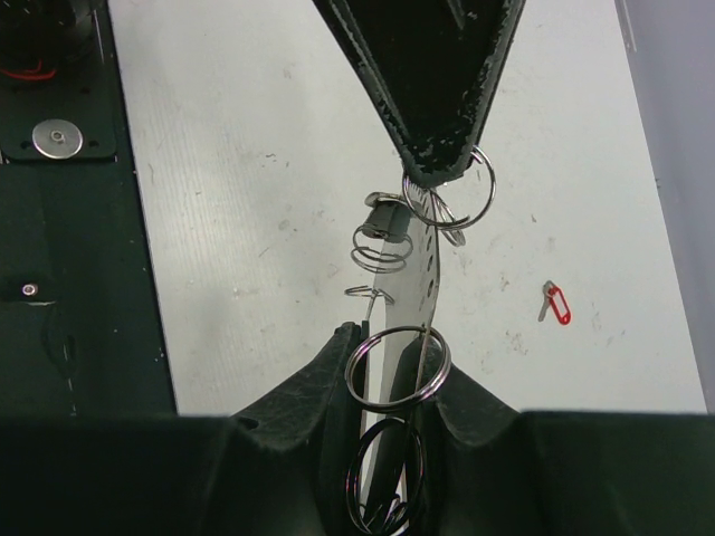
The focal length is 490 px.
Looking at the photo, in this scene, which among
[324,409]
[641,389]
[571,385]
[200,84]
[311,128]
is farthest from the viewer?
[641,389]

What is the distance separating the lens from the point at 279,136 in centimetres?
44.0

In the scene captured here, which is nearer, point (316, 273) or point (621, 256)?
point (316, 273)

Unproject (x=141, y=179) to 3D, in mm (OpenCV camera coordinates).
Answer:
(-166, -68, 384)

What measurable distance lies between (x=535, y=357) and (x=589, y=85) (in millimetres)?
401

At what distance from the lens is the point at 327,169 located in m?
0.46

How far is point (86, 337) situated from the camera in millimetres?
349

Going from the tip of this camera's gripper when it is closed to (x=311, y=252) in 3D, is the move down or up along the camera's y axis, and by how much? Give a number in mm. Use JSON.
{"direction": "up", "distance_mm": 31}

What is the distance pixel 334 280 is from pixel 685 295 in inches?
23.07

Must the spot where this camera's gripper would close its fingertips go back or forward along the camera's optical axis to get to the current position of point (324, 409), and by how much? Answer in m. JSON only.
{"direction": "back", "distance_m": 0.070}

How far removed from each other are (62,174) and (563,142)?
0.56 metres

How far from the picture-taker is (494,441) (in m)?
0.04

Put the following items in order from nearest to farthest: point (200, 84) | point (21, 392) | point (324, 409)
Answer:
point (324, 409), point (21, 392), point (200, 84)

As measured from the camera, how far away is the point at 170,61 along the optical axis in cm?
40.7

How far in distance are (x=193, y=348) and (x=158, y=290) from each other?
0.05m

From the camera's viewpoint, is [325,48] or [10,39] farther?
[325,48]

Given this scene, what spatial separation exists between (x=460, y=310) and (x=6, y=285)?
381 mm

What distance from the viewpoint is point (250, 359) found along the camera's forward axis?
1.314ft

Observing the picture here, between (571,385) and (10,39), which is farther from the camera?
(571,385)

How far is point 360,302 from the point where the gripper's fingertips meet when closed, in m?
0.30

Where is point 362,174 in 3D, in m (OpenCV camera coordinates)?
(0.006, -0.091, 0.473)

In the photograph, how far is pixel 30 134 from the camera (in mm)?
350

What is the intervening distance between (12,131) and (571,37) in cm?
66.3

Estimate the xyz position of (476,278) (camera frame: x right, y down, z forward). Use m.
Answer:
(0.130, 0.011, 0.518)

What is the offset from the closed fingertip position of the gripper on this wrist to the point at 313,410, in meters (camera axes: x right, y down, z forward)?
(-0.014, 0.005, -0.071)

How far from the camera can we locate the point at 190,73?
0.41 m

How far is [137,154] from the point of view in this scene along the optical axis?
0.39m
